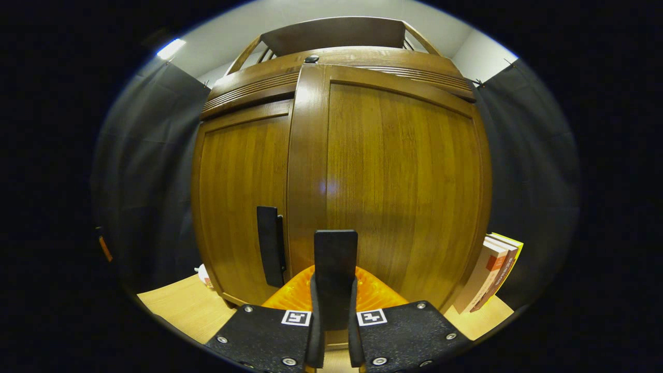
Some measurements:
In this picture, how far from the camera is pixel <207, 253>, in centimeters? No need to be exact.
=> 28 cm.
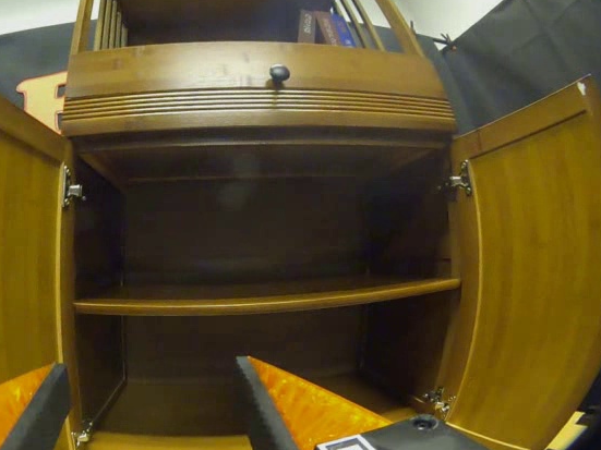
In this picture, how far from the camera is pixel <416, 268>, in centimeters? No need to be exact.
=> 63 cm.
